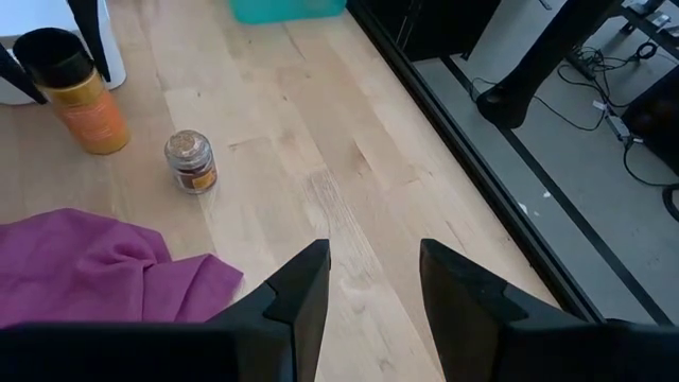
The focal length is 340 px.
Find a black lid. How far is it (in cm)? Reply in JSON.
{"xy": [53, 58], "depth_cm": 26.6}
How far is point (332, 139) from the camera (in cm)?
41.1
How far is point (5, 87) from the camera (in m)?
0.335
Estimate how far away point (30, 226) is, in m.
0.275
